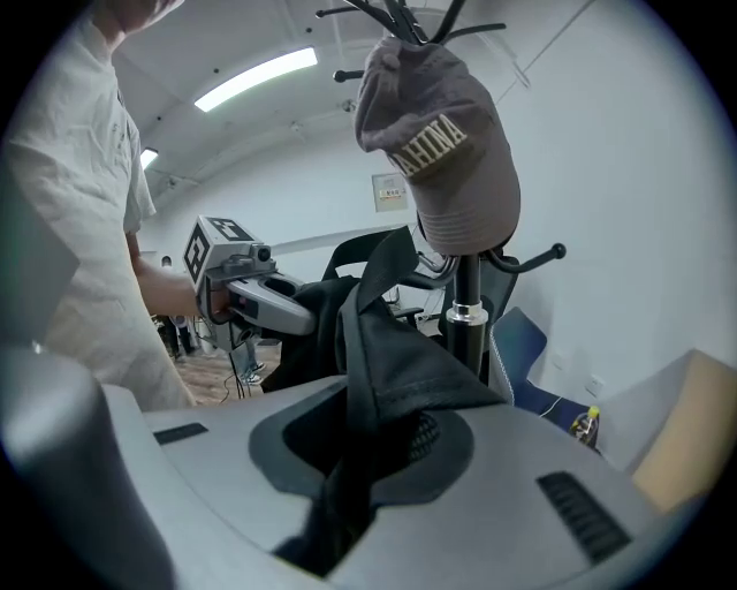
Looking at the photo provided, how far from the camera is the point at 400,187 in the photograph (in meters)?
2.329

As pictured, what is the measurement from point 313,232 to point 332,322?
2.690 meters

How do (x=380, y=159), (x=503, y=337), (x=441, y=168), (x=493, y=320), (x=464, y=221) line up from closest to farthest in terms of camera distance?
(x=441, y=168) < (x=464, y=221) < (x=503, y=337) < (x=493, y=320) < (x=380, y=159)

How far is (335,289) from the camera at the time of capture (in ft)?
0.510

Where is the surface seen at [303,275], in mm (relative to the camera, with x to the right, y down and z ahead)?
(-1079, -278, 2709)

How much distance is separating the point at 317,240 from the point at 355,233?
1.980 ft

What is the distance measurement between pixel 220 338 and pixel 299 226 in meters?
2.719

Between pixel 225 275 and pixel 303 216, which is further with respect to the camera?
pixel 303 216

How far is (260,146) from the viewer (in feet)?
6.903

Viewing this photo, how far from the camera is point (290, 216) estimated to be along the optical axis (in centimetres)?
245.7

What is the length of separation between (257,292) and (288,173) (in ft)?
10.127

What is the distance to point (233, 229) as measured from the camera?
0.181 metres

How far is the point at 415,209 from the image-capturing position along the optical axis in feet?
7.877

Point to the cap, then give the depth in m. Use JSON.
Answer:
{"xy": [443, 151], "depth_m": 0.107}

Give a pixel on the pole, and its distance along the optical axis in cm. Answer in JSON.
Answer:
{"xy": [464, 312], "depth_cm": 20.7}

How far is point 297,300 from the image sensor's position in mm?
168

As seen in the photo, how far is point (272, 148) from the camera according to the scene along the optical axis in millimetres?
2167

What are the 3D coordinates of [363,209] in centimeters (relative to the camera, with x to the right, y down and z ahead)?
(-9.9, -124.6, 243.0)

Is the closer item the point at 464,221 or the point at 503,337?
the point at 464,221
